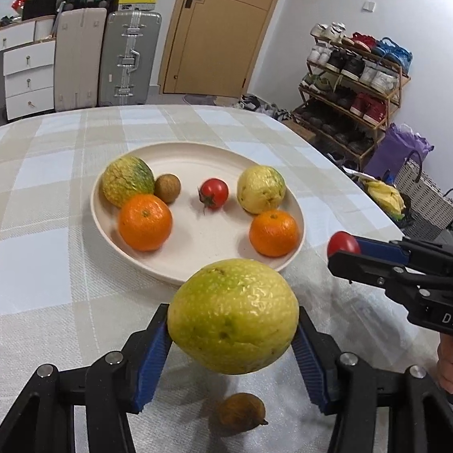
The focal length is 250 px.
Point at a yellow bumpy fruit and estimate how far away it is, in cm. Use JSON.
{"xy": [261, 189], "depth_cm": 27.1}
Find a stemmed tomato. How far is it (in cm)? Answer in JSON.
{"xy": [213, 193], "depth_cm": 27.5}
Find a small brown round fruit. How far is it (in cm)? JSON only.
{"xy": [167, 189], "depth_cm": 25.9}
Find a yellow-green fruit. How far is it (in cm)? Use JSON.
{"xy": [233, 315], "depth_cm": 8.9}
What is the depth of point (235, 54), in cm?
225.1
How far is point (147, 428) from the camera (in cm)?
13.0
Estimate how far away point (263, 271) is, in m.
0.103
